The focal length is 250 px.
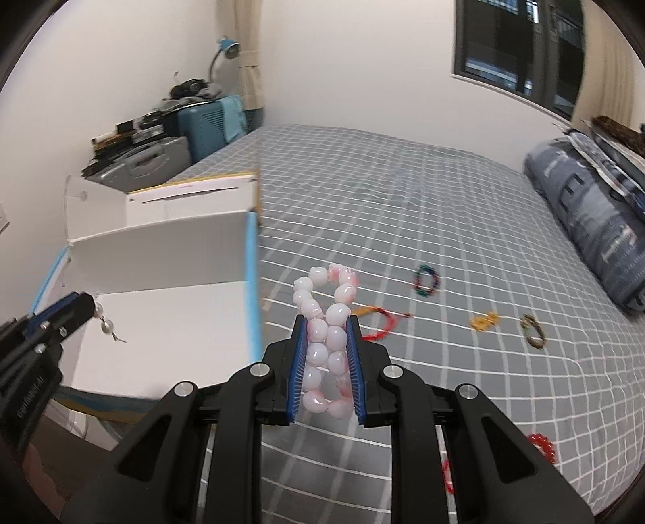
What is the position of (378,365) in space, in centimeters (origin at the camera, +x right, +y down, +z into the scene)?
(1.7, 3.6, 8.0)

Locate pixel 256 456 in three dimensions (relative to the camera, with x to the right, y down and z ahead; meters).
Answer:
(-0.017, 0.046, 0.044)

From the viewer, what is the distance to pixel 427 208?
637 mm

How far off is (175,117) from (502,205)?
1.368 m

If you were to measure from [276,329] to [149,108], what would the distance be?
118.7 cm

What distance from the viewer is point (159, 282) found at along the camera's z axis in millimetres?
330

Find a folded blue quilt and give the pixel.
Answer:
[597, 210]

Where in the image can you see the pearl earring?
[106, 325]

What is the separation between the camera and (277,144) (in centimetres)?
99.0

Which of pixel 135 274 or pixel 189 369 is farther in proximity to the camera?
pixel 135 274

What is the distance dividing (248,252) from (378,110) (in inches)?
43.53

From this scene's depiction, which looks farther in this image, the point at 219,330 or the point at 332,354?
the point at 219,330

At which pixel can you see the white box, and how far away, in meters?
(161, 242), 0.291 meters

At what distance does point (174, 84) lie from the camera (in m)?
0.807

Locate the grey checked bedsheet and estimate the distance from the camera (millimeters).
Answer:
(444, 202), 683 millimeters

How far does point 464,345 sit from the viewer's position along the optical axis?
0.293 metres

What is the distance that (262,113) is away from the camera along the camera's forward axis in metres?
1.185

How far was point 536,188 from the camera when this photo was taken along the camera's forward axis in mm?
815

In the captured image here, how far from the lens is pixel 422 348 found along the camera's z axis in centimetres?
29.1

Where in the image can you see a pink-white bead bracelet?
(325, 323)

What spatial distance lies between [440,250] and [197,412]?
0.509 meters

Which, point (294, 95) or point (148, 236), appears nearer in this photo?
point (148, 236)
